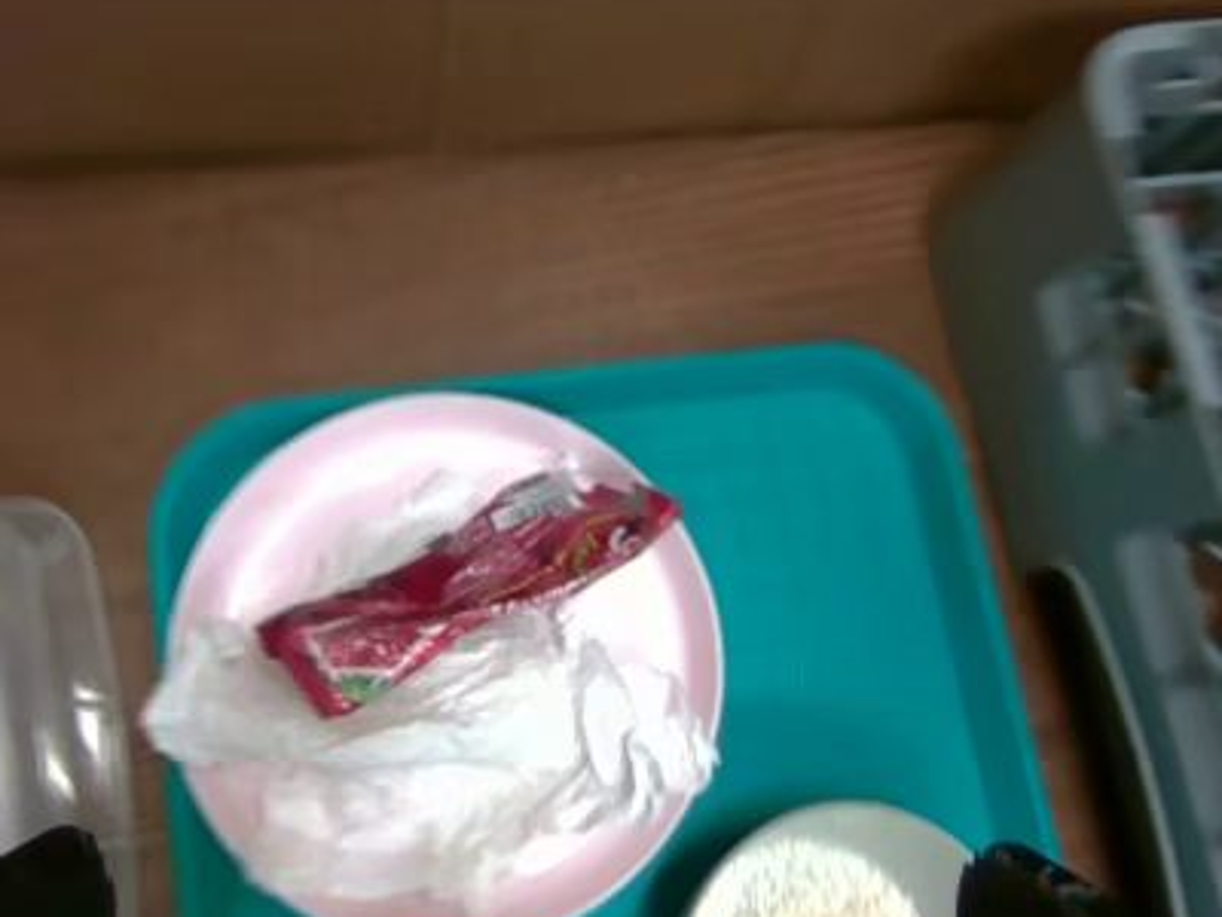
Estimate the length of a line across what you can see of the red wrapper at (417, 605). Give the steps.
Real size ≈ 13.1 cm
Edge pixels: (290, 673), (641, 486)
Size in pixels = sqrt((641 - 290)^2 + (673 - 486)^2) = 398 px
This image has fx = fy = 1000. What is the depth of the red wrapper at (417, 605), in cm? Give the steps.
Distance from the camera = focal length * real size / size in pixels = 1000 * 13.1 / 398 = 32.9 cm
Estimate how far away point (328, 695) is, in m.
0.307
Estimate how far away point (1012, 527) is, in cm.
39.6
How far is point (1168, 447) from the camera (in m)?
0.324
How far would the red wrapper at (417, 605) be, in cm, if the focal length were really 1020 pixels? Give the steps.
Distance from the camera = focal length * real size / size in pixels = 1020 * 13.1 / 398 = 33.6 cm
